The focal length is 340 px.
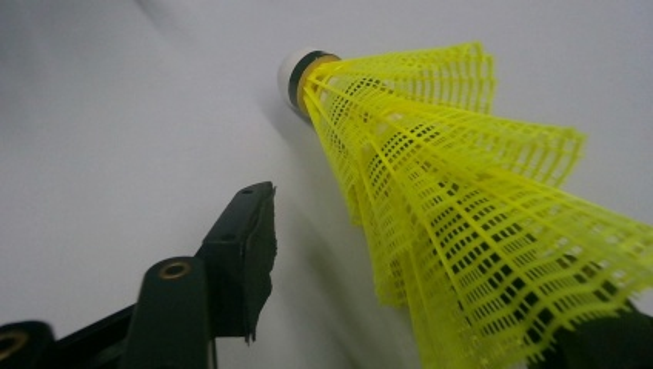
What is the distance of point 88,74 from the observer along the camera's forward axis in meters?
0.16

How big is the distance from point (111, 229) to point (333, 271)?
0.268ft

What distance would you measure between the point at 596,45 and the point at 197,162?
219mm

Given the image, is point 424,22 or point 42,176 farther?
point 424,22

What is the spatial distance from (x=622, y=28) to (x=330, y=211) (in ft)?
0.68

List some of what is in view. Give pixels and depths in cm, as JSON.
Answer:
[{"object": "shuttlecock", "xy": [462, 208], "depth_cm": 6.5}]

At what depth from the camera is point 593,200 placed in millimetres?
133

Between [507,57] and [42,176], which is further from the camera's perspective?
[507,57]

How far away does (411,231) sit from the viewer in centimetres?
7.3

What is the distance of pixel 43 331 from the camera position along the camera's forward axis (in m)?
0.05

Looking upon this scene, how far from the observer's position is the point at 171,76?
0.533ft

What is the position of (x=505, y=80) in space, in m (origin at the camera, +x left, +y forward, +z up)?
(-0.091, 0.168, 0.052)

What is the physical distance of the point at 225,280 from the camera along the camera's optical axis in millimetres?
66

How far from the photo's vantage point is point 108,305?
108 millimetres

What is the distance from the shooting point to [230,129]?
14.6 centimetres

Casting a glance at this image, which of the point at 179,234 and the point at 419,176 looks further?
the point at 179,234

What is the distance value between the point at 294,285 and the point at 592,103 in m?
0.17

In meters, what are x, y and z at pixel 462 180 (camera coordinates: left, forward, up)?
(-0.029, 0.070, 0.001)
